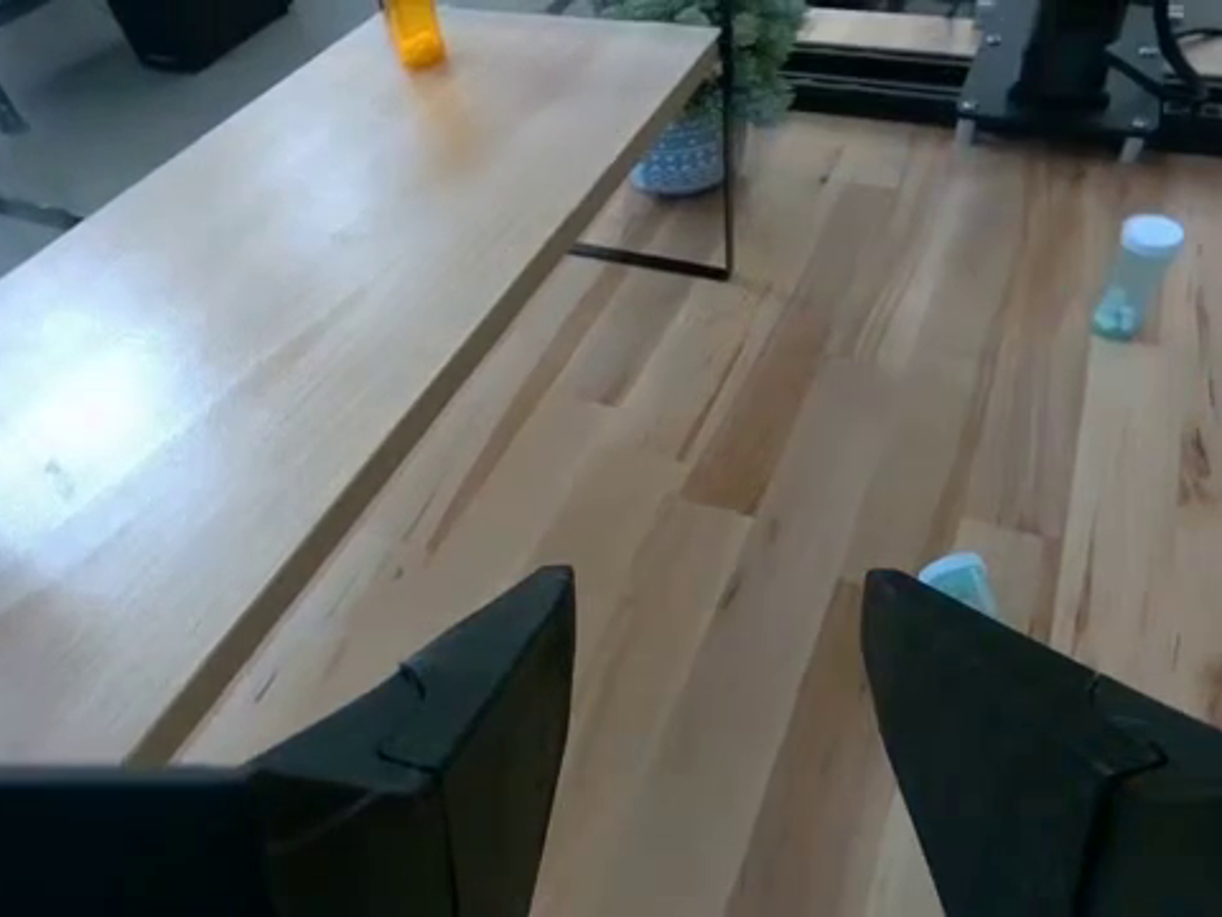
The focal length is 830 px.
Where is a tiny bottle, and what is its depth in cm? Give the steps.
Location: (1149, 240)
Edge pixels: (1118, 339), (1160, 214)
Span in the image = √((1160 - 1118)² + (339 - 214)²) = 132 px
Physical span ≈ 6.6 cm
Distance = focal length × physical span / span in the image = 830 × 6.6 / 132 = 41.5 cm
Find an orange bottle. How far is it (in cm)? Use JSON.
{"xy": [418, 39], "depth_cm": 39.2}
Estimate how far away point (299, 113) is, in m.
0.37
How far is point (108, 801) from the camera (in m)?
0.03
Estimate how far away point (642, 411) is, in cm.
43.6
